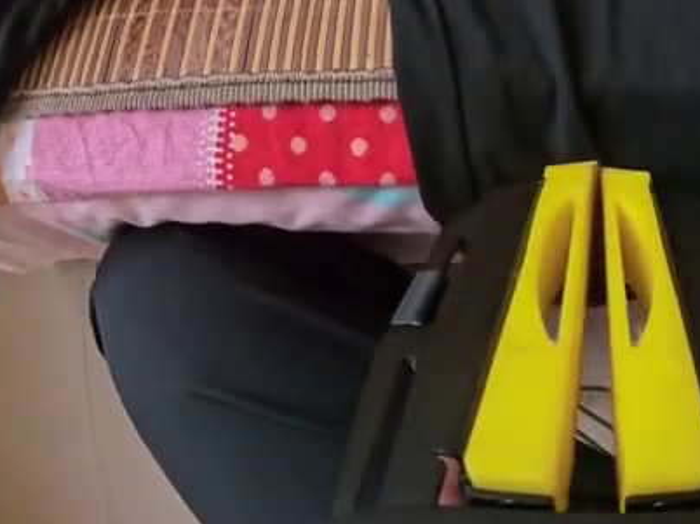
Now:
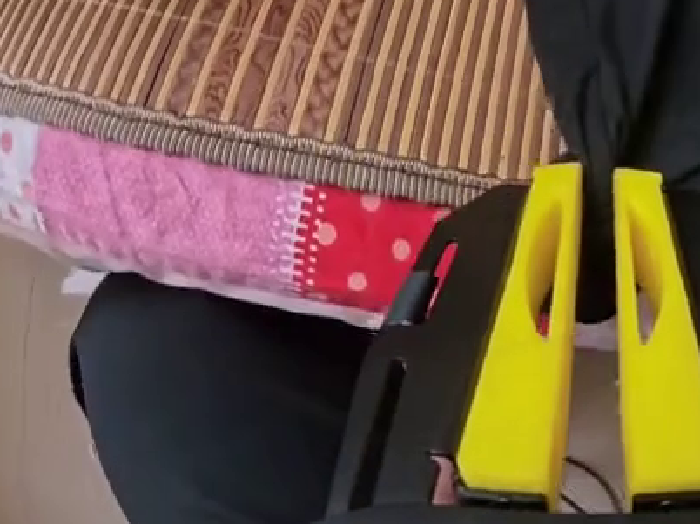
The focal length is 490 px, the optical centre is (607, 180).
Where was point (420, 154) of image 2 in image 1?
[300, 65]
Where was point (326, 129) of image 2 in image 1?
[229, 64]
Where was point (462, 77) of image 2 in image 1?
[332, 1]
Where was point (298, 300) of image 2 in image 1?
[232, 207]
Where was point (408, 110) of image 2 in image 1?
[289, 36]
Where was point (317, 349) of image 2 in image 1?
[265, 258]
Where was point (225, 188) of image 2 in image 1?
[164, 126]
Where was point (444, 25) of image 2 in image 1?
out of view
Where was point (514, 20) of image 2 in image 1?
out of view
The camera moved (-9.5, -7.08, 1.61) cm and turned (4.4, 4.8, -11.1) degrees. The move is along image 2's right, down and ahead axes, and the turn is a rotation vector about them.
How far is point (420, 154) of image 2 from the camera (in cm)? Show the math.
In image 1: (300, 65)
Lens distortion: too large to triangulate
Estimated depth ≈ 22.3 cm
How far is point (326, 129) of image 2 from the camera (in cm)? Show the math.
In image 1: (229, 64)
Lens distortion: too large to triangulate
Estimated depth ≈ 20.5 cm
